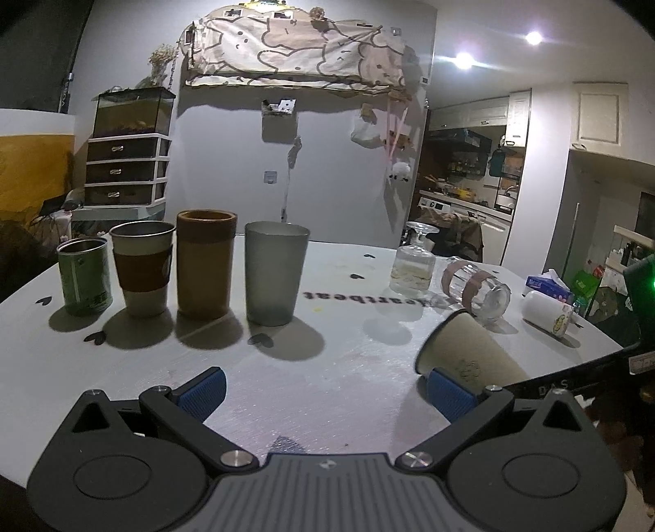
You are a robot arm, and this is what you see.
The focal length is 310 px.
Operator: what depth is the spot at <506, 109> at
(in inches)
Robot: 73
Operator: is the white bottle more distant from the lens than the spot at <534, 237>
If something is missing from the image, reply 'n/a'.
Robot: nope
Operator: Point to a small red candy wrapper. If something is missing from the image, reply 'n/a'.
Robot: n/a
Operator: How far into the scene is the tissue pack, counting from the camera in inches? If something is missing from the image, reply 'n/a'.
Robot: 22
